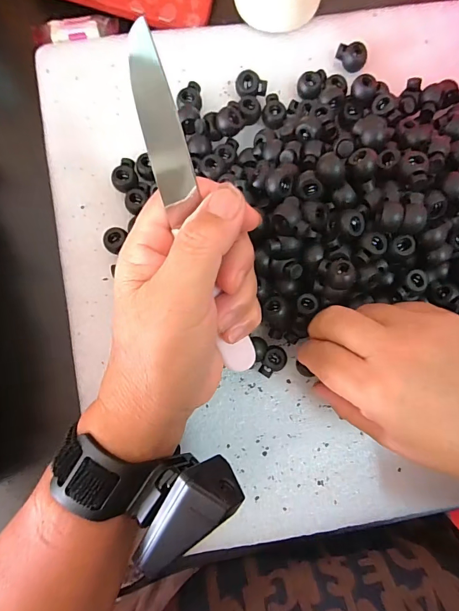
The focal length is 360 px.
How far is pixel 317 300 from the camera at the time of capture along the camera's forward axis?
235 mm

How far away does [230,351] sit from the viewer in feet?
0.723

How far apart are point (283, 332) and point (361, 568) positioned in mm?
160

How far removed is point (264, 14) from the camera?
11.34 inches

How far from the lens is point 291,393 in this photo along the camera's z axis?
246 millimetres

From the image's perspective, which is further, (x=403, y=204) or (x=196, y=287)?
(x=403, y=204)

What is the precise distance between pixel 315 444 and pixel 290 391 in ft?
0.135

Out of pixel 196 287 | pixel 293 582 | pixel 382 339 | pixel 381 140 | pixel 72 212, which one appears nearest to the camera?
pixel 196 287

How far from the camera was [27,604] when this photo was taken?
167 millimetres

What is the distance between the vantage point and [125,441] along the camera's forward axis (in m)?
0.169

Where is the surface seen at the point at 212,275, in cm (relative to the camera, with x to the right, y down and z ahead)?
(-0.7, -1.1, 16.2)

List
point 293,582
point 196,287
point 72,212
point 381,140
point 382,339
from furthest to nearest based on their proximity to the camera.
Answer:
1. point 72,212
2. point 381,140
3. point 293,582
4. point 382,339
5. point 196,287

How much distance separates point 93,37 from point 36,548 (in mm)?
343

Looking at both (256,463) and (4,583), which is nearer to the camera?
(4,583)

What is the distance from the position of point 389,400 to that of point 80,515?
163mm

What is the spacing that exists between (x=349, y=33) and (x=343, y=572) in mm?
384

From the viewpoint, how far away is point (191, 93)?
278 millimetres

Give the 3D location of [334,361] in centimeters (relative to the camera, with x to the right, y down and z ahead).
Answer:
(5.9, 3.2, 19.3)

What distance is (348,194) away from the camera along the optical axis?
22.5 centimetres

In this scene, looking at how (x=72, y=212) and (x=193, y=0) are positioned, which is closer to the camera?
(x=72, y=212)

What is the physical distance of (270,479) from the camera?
0.765ft

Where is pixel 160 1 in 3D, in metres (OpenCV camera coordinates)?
(-0.049, -0.222, 0.303)

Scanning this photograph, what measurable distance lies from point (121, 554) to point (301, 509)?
0.380ft
